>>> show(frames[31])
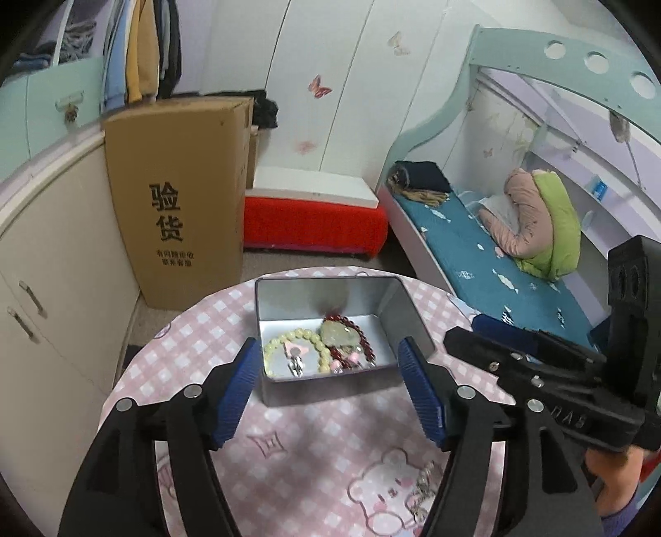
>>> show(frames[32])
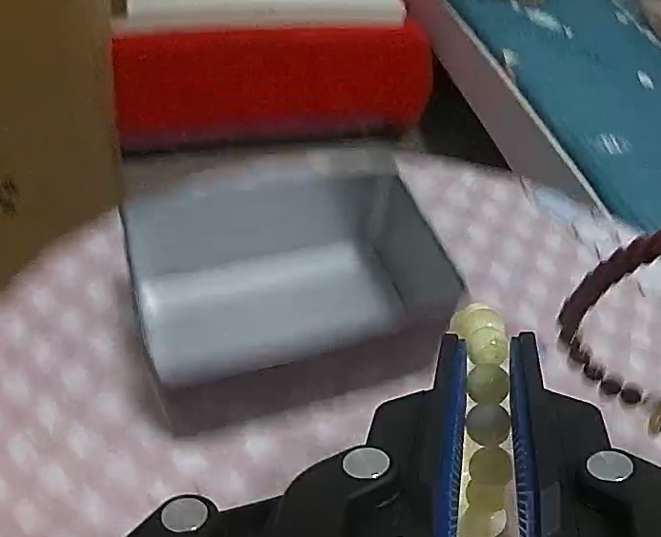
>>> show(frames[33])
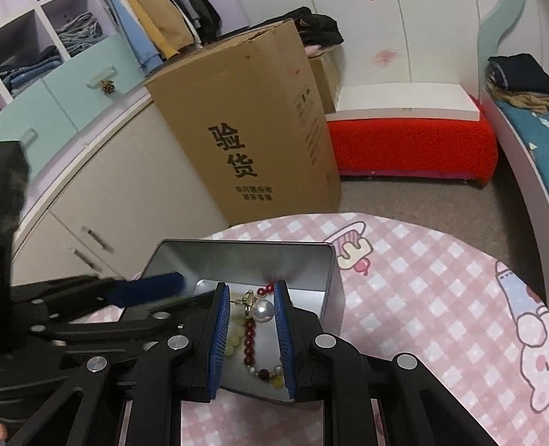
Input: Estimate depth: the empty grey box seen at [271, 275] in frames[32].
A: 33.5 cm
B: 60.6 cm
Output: A
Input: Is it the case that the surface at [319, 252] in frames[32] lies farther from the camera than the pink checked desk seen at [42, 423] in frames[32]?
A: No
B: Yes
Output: B
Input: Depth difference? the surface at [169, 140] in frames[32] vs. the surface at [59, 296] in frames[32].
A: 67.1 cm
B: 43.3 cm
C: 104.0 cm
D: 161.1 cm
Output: C
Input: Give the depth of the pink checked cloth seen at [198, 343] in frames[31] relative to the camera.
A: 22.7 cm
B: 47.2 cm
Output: A
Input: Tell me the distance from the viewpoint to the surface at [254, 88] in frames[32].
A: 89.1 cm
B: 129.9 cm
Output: B
